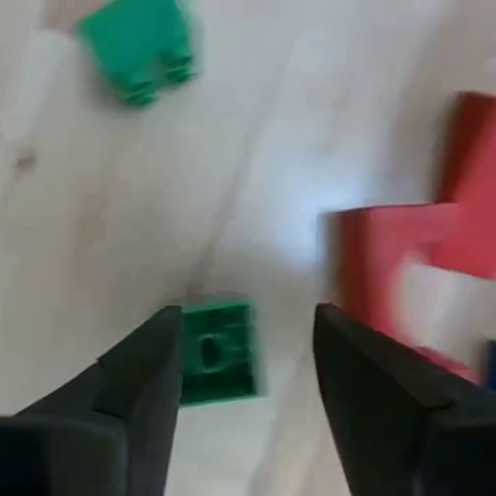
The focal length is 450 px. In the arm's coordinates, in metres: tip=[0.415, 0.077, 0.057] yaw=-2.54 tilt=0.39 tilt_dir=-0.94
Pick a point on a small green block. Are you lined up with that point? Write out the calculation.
Small green block: pixel (218, 352)
Where the gripper would land: (235, 311)
Gap right in the image ≈ -0.005 m
Gap up in the image ≈ -0.013 m
Image right, in the arm's axes = (cos(yaw), sin(yaw)) = (cos(-2.54), sin(-2.54)) = (-0.824, -0.566)
Image up, in the arm's axes = (-sin(yaw), cos(yaw)) = (0.566, -0.824)
Move = gap right × image right + gap up × image up = -0.005 × (-0.824, -0.566) + (-0.013) × (0.566, -0.824) = (-0.003, 0.014) m
Goal = tip + move = (0.415, 0.077) + (-0.003, 0.014) = (0.412, 0.091) m
Distance to move = √((-0.003)² + 0.014²) = 0.014 m
Lined up (within 0.02 m)? 0.014 < 0.02, so yes
